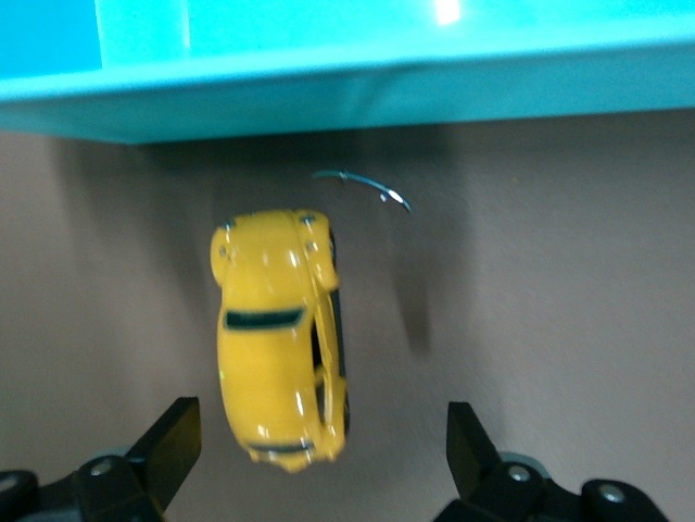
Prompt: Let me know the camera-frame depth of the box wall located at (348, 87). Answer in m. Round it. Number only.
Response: 0.11

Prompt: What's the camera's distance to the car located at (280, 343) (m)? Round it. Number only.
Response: 0.15

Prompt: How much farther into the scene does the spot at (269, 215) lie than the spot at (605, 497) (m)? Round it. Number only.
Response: 0.07

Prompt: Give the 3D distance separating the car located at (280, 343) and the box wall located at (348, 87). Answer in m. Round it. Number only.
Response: 0.09

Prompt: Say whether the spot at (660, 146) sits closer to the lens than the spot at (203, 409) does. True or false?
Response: True.

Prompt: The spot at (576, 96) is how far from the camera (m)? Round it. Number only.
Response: 0.13

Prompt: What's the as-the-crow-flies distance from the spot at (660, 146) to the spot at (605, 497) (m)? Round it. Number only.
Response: 0.14

